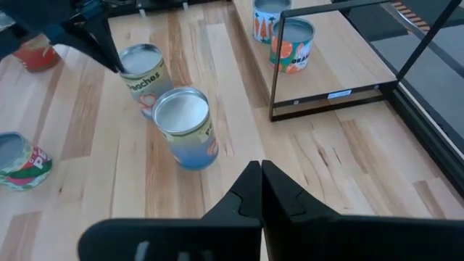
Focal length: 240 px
Q1. Would a ruler show the can near (x=181, y=108) as wider than 5in? Write 1 for yes and 0 for no.
A1. 0

Q2. Please report the distance between the lens and the can near (x=181, y=108). In inches, please.
A2. Around 11.2in.

Q3. Roughly how long would you say the can near (x=181, y=108) is? In inches, please.
A3. About 4.5in, I think.

